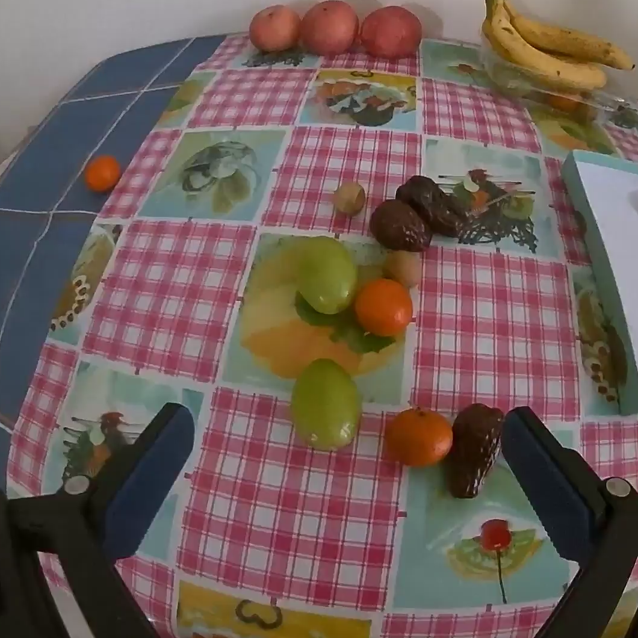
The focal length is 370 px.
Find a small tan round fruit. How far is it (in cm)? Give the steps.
Pixel: (402, 266)
Edge pixels: (383, 266), (421, 272)
Size in the image = √((421 − 383)² + (272 − 266)²) = 38 px
True size ≈ 2.5 cm
Distance from the camera = focal length × true size ÷ size in the image = 370 × 2.5 ÷ 38 = 24.3 cm
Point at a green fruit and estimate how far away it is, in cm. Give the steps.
Pixel: (325, 399)
Edge pixels: (291, 404), (360, 404)
Size in the image = 360 − 291 = 69 px
True size ≈ 3.7 cm
Distance from the camera = focal length × true size ÷ size in the image = 370 × 3.7 ÷ 69 = 19.8 cm
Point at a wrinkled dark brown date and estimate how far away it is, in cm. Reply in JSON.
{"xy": [476, 430], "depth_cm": 18.5}
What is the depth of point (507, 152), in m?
0.31
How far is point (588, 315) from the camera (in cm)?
24.0
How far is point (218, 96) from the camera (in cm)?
36.3
